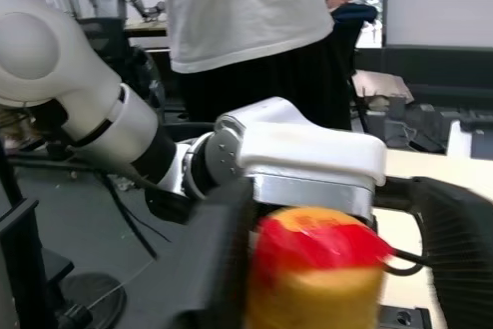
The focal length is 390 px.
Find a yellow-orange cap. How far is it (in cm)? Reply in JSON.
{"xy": [316, 298], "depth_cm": 7.3}
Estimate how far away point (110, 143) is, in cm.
28.8
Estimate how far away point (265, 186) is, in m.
0.113
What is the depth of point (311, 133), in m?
0.117
